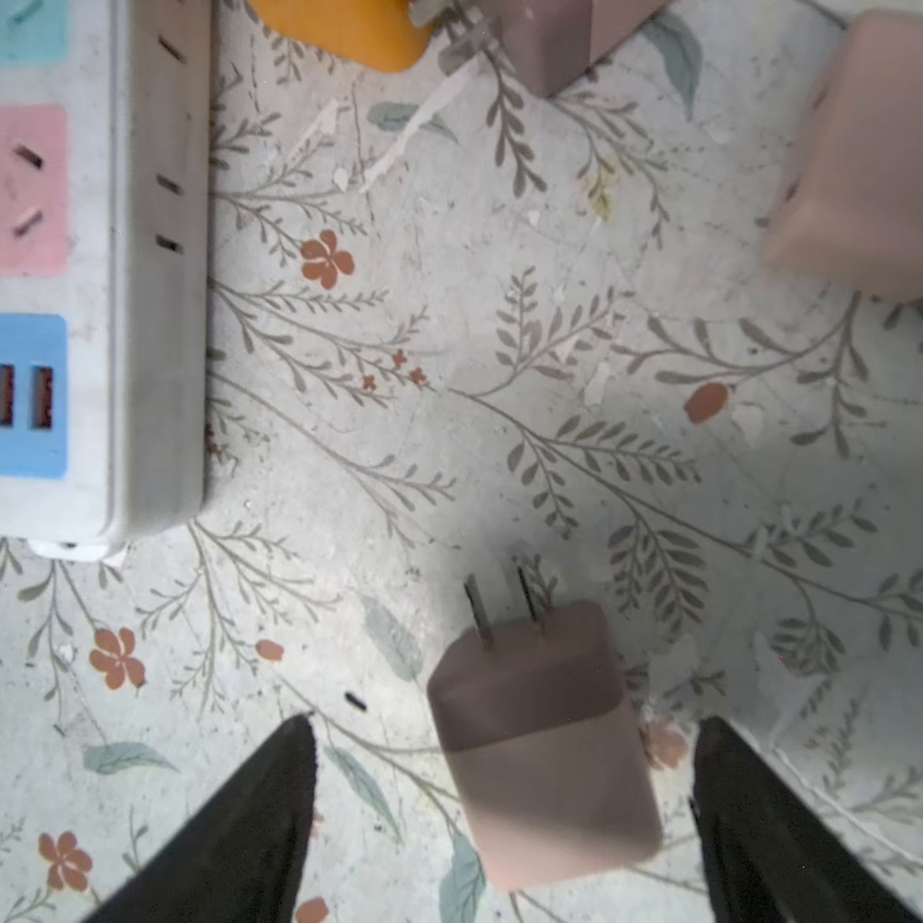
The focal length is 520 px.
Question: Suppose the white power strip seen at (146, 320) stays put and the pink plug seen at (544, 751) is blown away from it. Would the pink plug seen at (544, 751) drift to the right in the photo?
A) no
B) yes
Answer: B)

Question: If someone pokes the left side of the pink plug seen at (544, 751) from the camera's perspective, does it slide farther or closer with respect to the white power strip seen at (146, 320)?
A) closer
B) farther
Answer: B)

